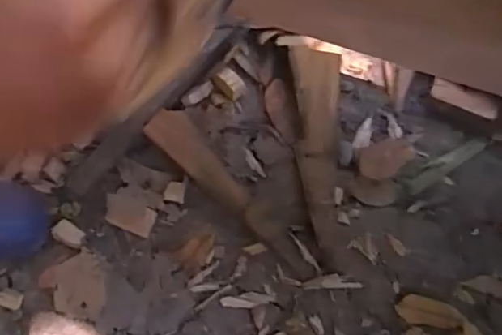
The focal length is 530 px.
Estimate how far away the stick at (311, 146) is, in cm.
75.3
